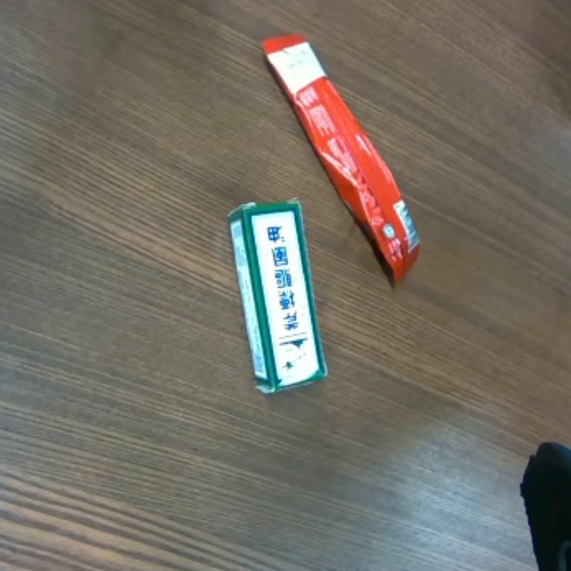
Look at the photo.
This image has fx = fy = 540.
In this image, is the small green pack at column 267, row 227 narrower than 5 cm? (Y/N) Y
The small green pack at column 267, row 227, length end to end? 9.2 cm
